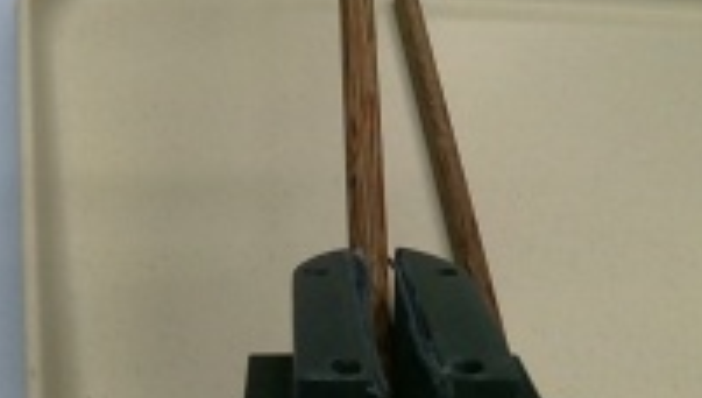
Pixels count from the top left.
**What is the distance between the camera and the tray at (693, 204)? Roughly is fine.**
Approximately 217 mm.

**Determine whether the spot at pixel (651, 29) or the spot at pixel (309, 92) is closer to the camera.**
The spot at pixel (309, 92).

**Is the spot at pixel (553, 197) nearer the camera than the spot at pixel (312, 336), or is it the reverse?**
The spot at pixel (312, 336).

